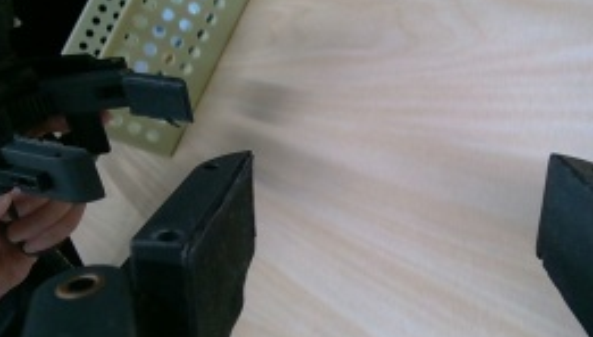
<question>Work out how far the point at 335,144 is from the camera's viewpoint. Reply in plain English.</question>
<answer>Close to 25.2 cm.</answer>
<question>Looking at this photo, what's the depth of the point at 439,14? Reply in plain English.</question>
<answer>The camera is 22.2 cm from the point at 439,14.</answer>
<question>Say whether the point at 89,114 sits closer to the lens than the point at 132,219 does.</question>
<answer>yes</answer>
<question>Distance of the point at 246,331 from the lens? Reply in plain English.</question>
<answer>The depth is 25.4 cm.</answer>
